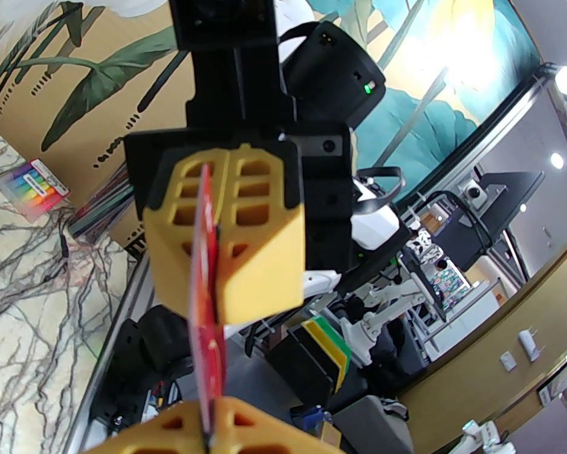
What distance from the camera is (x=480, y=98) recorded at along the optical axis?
2.356ft

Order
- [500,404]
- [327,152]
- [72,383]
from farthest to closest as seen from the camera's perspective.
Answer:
[500,404], [72,383], [327,152]

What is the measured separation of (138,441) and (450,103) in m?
0.800

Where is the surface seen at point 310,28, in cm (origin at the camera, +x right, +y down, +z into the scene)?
(2.1, -12.1, 22.7)

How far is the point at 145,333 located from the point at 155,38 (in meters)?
0.485

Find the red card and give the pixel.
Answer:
(205,306)

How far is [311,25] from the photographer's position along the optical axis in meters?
0.226

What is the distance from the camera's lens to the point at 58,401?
0.384 metres

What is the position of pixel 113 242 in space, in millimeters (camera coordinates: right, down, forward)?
(-308, 30, 692)

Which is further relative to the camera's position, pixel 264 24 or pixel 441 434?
pixel 441 434

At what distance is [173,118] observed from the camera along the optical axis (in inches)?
26.65

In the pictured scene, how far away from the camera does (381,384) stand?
3.181 m

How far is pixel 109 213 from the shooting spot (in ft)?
2.028

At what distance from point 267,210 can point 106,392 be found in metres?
0.447

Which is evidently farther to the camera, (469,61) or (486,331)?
(486,331)

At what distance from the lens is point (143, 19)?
597 millimetres

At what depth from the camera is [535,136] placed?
2.684m

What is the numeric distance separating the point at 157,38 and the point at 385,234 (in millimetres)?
488
